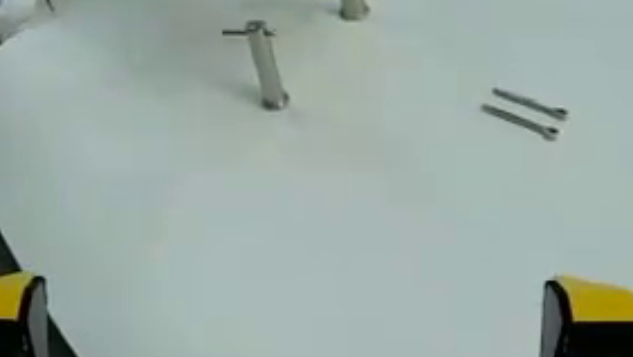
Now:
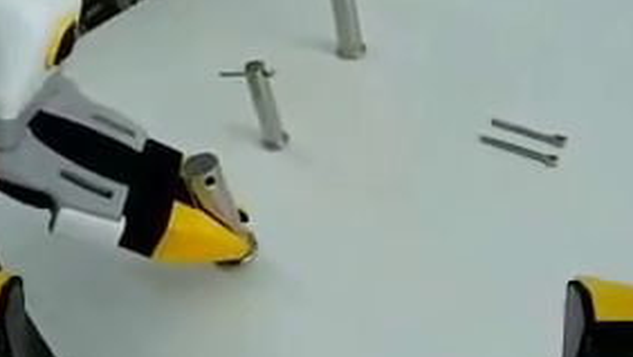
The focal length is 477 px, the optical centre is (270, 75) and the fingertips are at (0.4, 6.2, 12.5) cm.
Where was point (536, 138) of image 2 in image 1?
[537, 109]
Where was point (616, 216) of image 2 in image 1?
[612, 197]
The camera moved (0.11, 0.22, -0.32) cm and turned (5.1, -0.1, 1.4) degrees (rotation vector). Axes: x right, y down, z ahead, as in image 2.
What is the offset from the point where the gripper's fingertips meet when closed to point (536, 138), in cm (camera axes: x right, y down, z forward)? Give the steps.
Match in image 1: (537, 109)
Lens distortion: too large to triangulate
Estimated depth ≈ 26.5 cm
Right of the camera ≈ 16.7 cm
Down from the camera ≈ 3.9 cm
From the fingertips = (right, down, depth) - fingertips = (16.7, 3.9, 26.5) - (0.4, 6.2, 12.5) = (16.3, -2.3, 14.0) cm
Would closing now pinch that exact spot? no
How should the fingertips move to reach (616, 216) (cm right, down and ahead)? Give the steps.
Match in image 1: (612, 197)
Lens distortion: too large to triangulate
Estimated depth ≈ 19.8 cm
Right of the camera ≈ 18.5 cm
Down from the camera ≈ 7.6 cm
From the fingertips = (right, down, depth) - fingertips = (18.5, 7.6, 19.8) - (0.4, 6.2, 12.5) = (18.1, 1.4, 7.3) cm
Would closing now pinch that exact spot? no
